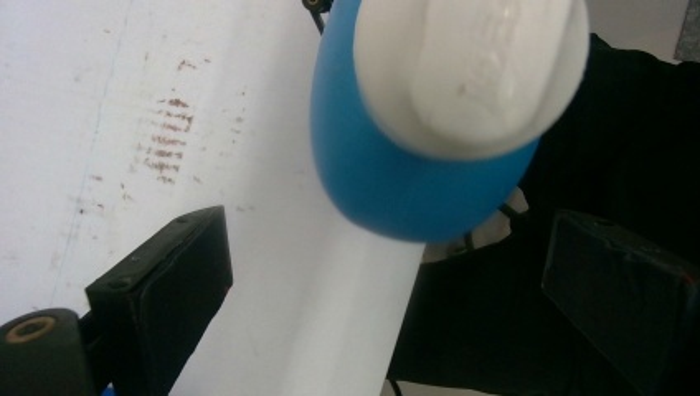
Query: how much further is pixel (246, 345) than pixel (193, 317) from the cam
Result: I'd say 237 millimeters.
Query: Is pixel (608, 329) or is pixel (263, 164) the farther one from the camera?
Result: Pixel (263, 164) is deeper.
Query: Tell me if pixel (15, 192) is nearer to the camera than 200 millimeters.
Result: no
